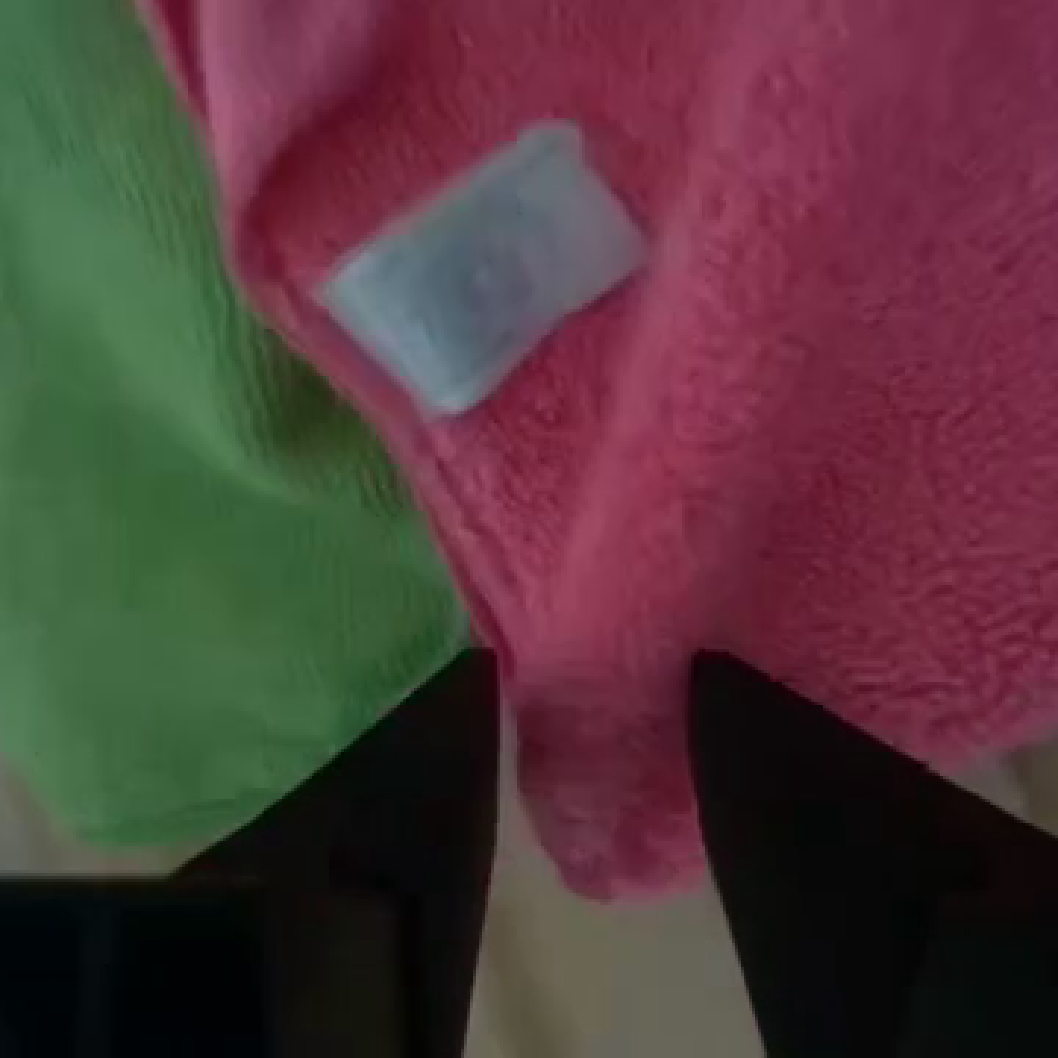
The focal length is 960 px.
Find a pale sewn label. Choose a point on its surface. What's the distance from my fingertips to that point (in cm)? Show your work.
Where the fingertips would meet: at (612, 703), depth ≈ 11.0 cm
Pale sewn label: at (480, 263), depth ≈ 10.6 cm
Ahead = object depth - fingertip depth = 10.6 - 11.0 = -0.4 cm
Right of the fingertips ≈ -1.5 cm
Down from the fingertips ≈ -5.0 cm
Distance = √(ahead² + right² + down²) = √((-0.4)² + (-1.5)² + (-5.0)²) = 5.2 cm
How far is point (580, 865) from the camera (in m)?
0.124
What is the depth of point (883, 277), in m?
0.101
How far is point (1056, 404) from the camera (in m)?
0.099
